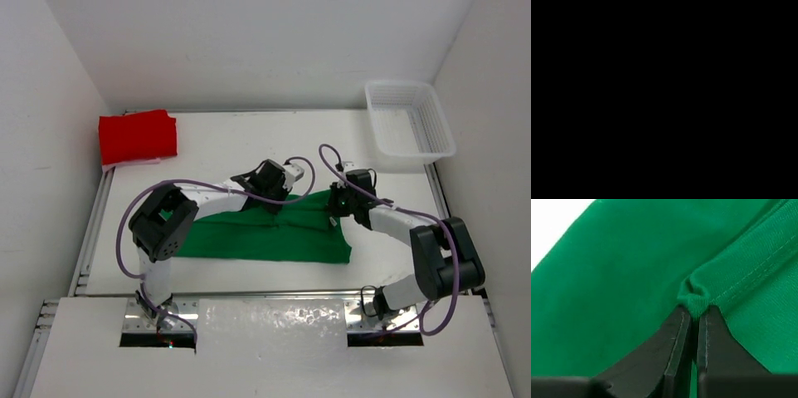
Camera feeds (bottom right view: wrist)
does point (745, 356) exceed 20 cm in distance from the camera No.
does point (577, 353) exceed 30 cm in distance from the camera No.
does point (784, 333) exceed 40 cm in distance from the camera No.
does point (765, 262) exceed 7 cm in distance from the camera Yes.
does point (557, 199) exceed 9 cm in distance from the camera Yes.
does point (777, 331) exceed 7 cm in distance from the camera Yes.
